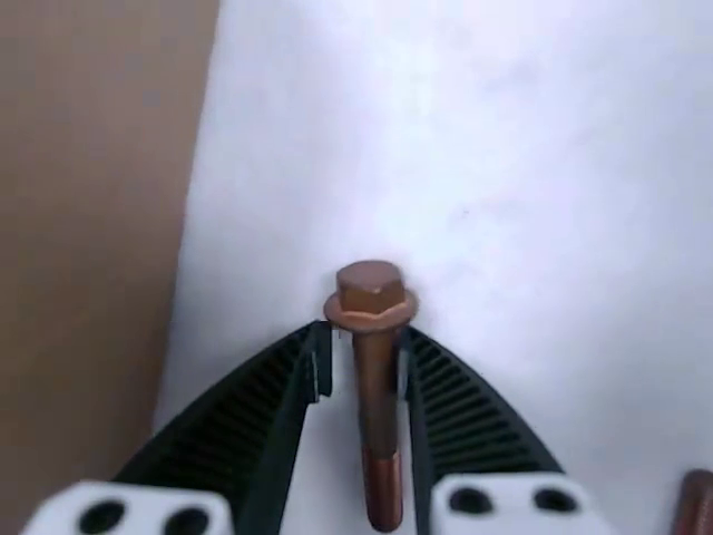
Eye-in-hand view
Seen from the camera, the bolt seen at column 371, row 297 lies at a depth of 0.105 meters.
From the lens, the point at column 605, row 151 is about 0.101 meters away.
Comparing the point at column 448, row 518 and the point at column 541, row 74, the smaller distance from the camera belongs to the point at column 448, row 518.
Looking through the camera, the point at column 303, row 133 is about 0.107 meters away.
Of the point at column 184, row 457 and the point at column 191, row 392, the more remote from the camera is the point at column 191, row 392.
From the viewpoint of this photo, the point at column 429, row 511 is 0.077 meters away.
